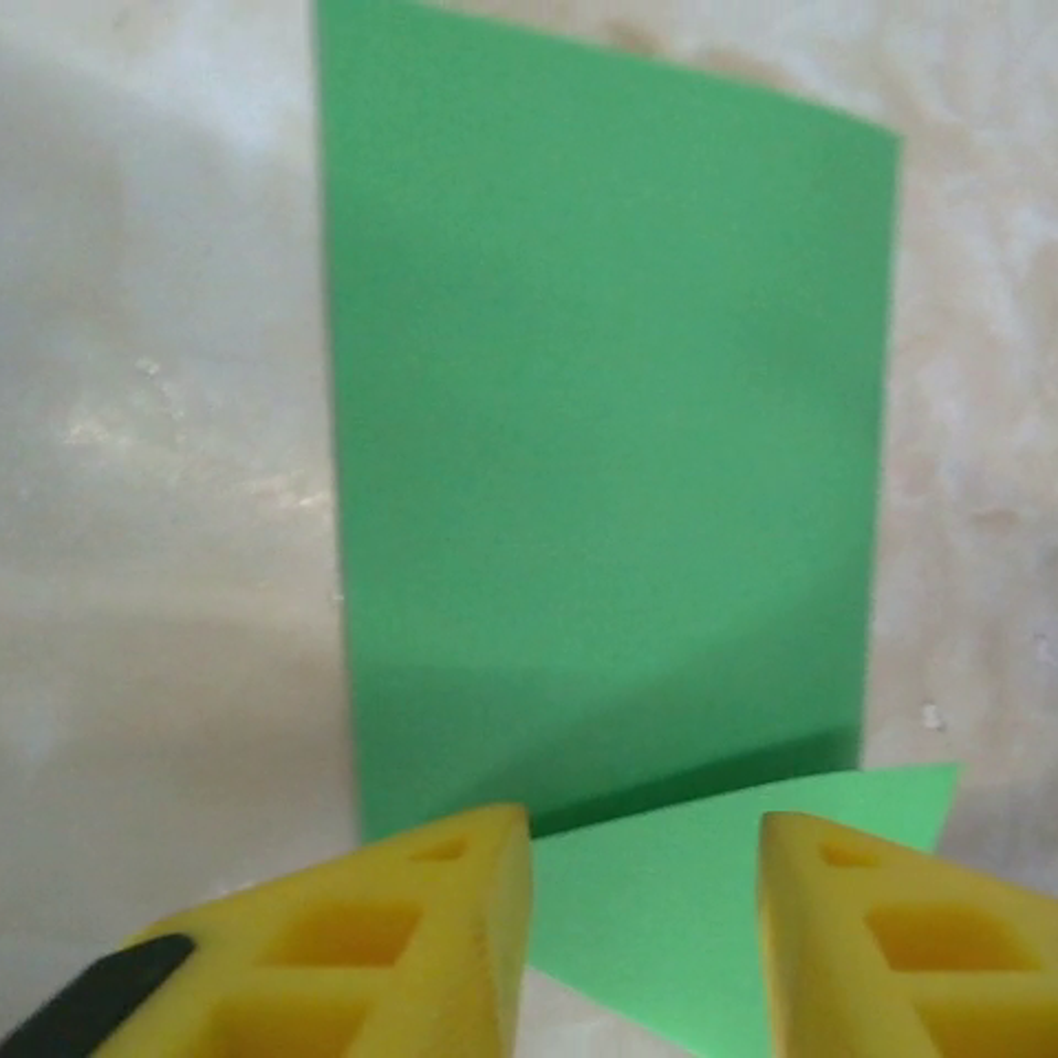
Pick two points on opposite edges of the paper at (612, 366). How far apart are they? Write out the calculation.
Actual size ≈ 10.8 cm
Edges: (605, 51), (624, 811)
Size in the image = sqrt((624 - 605)^2 + (811 - 51)^2) = 760 px
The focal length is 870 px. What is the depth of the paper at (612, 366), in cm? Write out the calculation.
Depth = focal length * actual size / size in the image = 870 * 10.8 / 760 = 12.4 cm
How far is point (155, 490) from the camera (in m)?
0.09
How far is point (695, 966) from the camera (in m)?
0.15
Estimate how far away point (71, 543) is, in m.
0.08
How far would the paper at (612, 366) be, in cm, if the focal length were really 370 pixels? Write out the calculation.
Depth = focal length * actual size / size in the image = 370 * 10.8 / 760 = 5.3 cm
